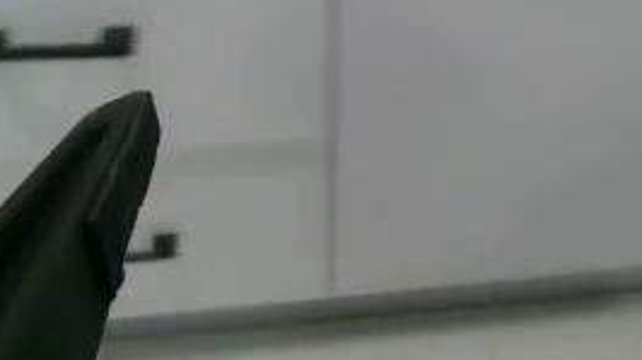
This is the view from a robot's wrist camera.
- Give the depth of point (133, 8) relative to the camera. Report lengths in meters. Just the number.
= 0.543
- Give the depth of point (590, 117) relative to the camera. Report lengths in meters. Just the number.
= 0.654
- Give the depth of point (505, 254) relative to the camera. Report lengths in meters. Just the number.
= 0.764
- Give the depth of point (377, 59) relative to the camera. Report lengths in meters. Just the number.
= 0.595
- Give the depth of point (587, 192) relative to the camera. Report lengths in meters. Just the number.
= 0.718
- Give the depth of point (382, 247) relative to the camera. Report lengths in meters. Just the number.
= 0.738
